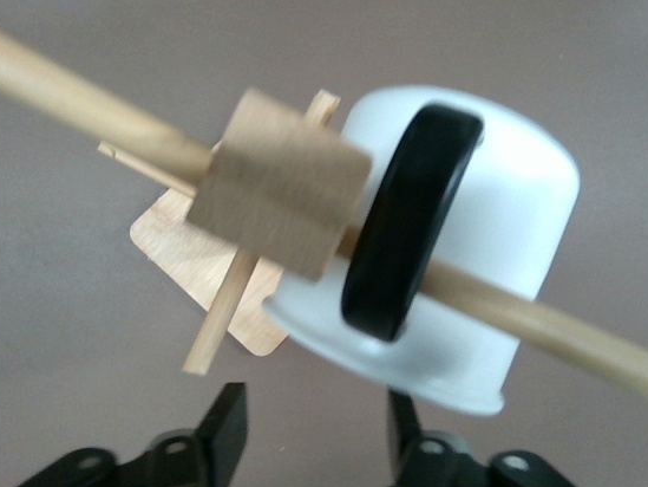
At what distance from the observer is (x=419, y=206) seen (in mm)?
98

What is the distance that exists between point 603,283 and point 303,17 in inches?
15.66

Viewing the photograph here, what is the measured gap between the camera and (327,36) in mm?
419

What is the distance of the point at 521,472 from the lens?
0.100 m

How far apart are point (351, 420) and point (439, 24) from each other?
15.14 inches

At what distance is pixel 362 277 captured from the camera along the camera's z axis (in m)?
0.102

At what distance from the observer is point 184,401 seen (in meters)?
0.404

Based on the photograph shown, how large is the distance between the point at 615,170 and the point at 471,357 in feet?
1.433

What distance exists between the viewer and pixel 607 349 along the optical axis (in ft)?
0.305

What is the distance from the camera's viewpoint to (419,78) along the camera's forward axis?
0.431m

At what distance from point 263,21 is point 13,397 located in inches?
15.09

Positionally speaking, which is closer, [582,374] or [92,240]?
[92,240]

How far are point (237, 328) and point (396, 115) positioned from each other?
12.11 inches

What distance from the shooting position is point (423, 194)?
9.8 cm

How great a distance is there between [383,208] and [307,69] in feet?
1.153

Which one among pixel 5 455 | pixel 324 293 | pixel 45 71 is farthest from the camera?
pixel 5 455

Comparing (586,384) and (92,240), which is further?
(586,384)

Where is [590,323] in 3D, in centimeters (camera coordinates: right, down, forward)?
(27.7, 8.3, 45.9)

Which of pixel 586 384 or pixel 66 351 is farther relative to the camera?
pixel 586 384

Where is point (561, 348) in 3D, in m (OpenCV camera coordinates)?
(0.051, 0.023, 0.096)

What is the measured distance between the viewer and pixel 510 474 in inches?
3.93

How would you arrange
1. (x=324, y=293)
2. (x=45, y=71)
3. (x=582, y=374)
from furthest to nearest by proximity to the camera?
(x=582, y=374) > (x=324, y=293) > (x=45, y=71)

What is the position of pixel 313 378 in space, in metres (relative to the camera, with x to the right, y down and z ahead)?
(-0.009, 0.124, 0.419)
